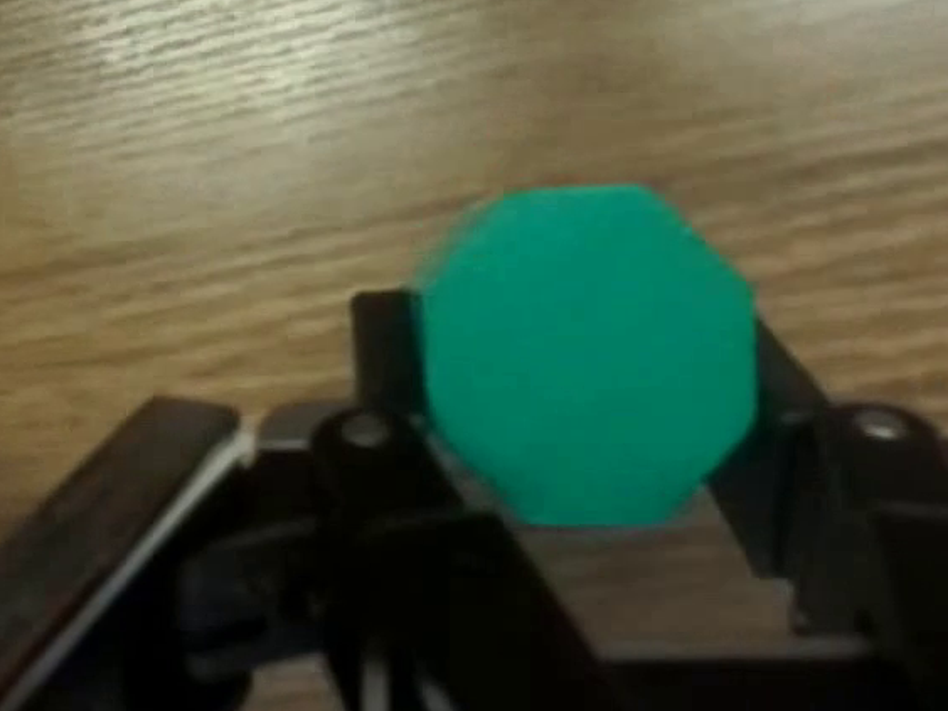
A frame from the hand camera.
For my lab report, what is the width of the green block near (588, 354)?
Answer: Roughly 37 millimetres.
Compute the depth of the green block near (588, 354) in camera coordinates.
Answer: Roughly 138 millimetres.
